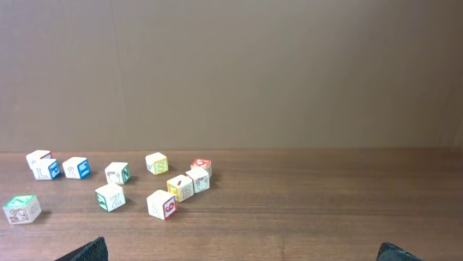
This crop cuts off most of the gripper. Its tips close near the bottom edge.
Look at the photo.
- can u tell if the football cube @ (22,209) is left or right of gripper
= left
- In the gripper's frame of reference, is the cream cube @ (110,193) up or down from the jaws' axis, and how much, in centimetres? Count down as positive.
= 16
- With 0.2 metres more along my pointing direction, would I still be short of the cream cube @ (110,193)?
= yes
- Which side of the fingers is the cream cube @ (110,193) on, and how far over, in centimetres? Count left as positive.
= 20
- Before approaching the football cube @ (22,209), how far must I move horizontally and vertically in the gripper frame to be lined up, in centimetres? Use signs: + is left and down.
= (31, 16)
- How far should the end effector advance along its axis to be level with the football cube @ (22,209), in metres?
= 0.25
